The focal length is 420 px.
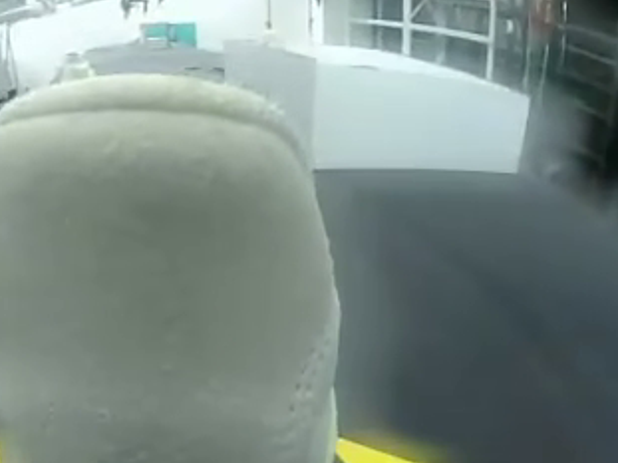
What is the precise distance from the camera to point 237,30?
420.3 centimetres

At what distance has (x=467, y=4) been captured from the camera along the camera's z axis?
336.2 centimetres

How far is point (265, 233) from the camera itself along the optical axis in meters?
0.06

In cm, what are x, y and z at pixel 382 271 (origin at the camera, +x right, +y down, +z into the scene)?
(4.4, 2.2, 24.7)

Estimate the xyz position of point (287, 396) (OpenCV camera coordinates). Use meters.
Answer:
(-0.003, 0.026, 0.063)

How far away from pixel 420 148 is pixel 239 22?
4.42 m

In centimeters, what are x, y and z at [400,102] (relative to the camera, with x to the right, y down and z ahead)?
(9.3, -12.2, 38.5)

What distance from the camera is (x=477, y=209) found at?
357mm

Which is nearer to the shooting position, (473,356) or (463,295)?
(473,356)

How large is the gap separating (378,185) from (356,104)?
75 millimetres

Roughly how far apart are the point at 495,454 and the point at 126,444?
147 mm

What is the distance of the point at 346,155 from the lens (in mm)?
393

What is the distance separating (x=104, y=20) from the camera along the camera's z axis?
336.6 cm

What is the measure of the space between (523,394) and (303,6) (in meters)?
4.97

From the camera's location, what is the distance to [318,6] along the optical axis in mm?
4355

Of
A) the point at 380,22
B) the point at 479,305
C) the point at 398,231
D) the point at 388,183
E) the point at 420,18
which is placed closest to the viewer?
the point at 479,305

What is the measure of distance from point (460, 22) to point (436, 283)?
424.4cm

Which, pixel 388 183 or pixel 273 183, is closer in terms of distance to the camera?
pixel 273 183

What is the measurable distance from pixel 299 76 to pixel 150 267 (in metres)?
0.37

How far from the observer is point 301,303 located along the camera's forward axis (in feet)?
0.21

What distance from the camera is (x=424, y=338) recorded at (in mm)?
197

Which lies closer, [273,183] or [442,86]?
[273,183]

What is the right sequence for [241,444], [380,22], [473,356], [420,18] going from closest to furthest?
[241,444]
[473,356]
[420,18]
[380,22]
